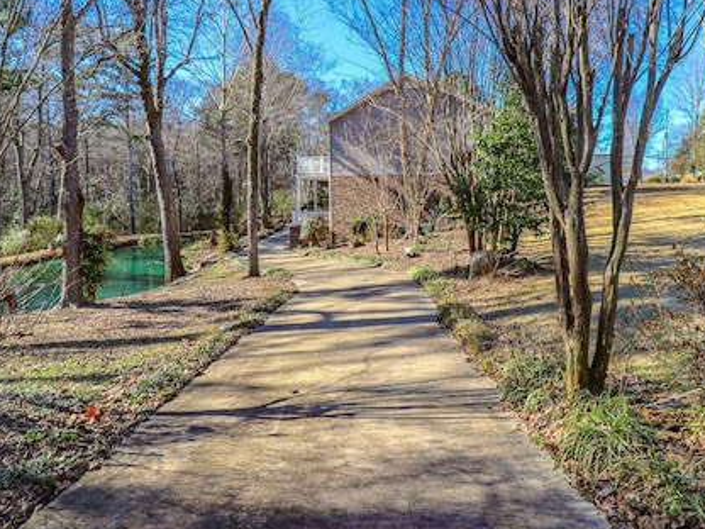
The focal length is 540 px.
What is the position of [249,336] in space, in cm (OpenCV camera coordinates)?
(-128, 88, 680)

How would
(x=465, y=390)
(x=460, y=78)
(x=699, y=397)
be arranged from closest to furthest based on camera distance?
(x=699, y=397)
(x=465, y=390)
(x=460, y=78)

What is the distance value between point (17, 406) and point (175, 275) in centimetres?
1077

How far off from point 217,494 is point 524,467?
5.81 feet

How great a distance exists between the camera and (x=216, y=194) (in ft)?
125

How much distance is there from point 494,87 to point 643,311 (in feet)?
20.6

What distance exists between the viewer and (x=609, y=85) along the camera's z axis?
12.1 feet

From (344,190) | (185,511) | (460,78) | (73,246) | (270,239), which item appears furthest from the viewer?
(270,239)

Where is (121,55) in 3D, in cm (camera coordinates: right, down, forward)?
(-266, -241, 605)

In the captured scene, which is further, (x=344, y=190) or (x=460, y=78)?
(x=344, y=190)

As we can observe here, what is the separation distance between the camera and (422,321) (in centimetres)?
713

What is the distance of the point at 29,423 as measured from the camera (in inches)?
154

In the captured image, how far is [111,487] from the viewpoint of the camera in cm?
317

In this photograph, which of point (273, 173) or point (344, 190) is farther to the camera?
point (273, 173)

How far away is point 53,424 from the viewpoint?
3.92 meters

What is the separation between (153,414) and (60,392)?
1.00 metres

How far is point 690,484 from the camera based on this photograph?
8.93ft

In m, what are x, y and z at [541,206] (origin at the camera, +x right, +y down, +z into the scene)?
(3.19, -1.00, 9.15)

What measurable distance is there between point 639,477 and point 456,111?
32.2ft

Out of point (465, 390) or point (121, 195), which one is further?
point (121, 195)

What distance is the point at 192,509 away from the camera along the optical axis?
9.55 feet

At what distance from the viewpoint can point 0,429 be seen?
373 centimetres

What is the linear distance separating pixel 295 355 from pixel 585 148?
3.60 m
